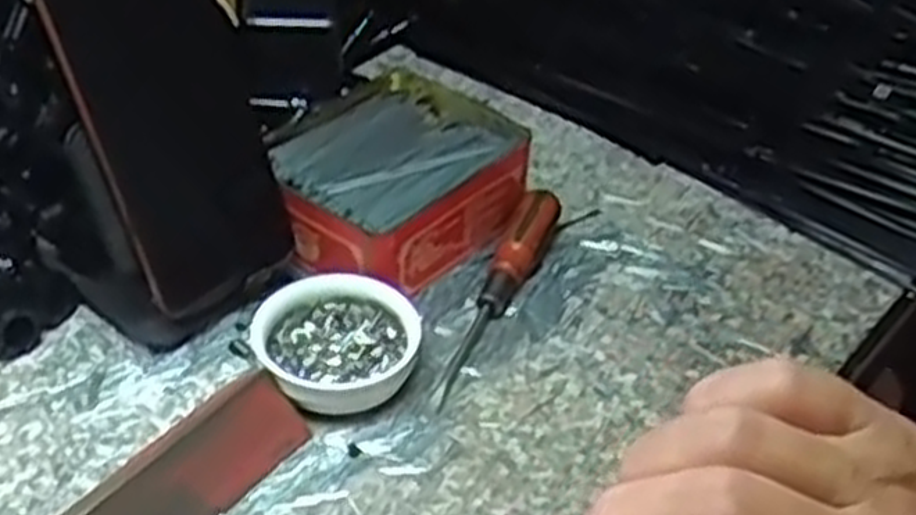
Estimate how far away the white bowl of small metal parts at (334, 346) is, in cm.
48.8
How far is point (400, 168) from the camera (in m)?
0.54
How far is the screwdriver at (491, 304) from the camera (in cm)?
52.1
